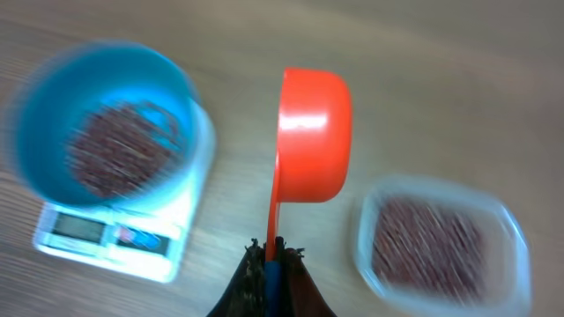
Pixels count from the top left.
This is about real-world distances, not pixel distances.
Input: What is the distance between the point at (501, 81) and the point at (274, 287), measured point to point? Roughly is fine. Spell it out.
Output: Fifty centimetres.
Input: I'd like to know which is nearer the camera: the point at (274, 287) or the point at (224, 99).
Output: The point at (274, 287).
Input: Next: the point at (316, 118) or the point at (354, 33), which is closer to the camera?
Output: The point at (316, 118).
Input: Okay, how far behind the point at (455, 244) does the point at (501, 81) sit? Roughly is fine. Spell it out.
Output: Eleven centimetres.
